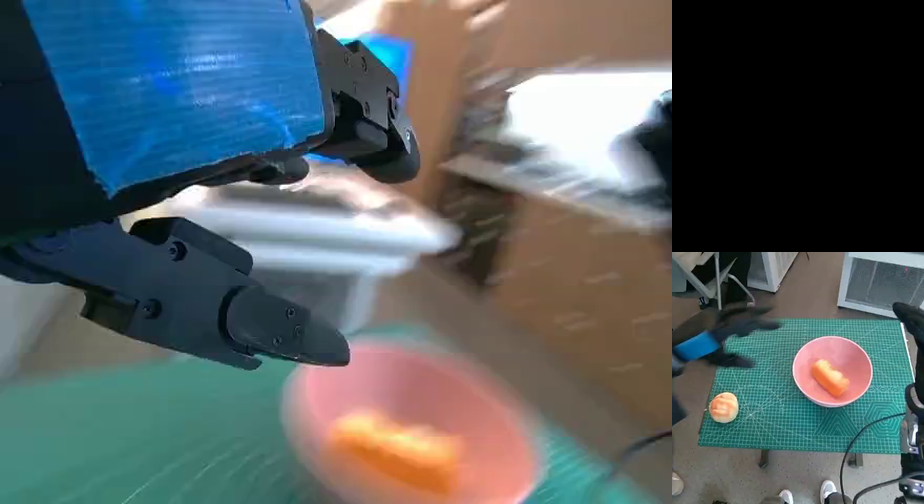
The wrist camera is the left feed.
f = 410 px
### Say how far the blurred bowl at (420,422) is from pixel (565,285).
The distance is about 208.9 cm.

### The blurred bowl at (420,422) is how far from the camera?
It's about 39.1 cm away.

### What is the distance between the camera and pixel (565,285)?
The camera is 214.8 cm from pixel (565,285).

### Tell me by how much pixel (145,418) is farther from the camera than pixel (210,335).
I'd say 29.0 cm.

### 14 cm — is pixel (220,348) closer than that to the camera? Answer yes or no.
yes

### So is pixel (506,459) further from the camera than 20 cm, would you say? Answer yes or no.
yes

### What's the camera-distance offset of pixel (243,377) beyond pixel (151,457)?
About 13.0 cm further away.

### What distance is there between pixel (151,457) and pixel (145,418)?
Around 4.9 cm.

